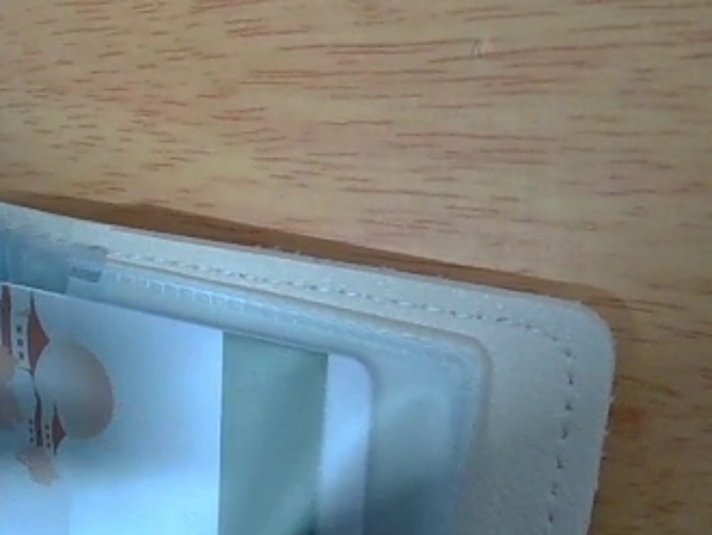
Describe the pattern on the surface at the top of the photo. It is light brown wood grain with many short, thin reddish-brown streaks running mostly sideways.
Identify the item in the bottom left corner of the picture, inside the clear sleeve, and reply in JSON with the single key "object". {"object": "card"}
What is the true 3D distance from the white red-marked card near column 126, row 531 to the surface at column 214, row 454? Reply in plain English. They're about 2.0cm apart.
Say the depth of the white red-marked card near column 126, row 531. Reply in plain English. 10.5cm, roughly.
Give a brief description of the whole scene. A pale, stitched holder with rounded corners lies on a light wooden surface, coming in from the lower left. Inside it is a clear plastic sleeve holding a whitish card with a reddish-brown design and a grey-green band. The view is close up and slightly blurry.
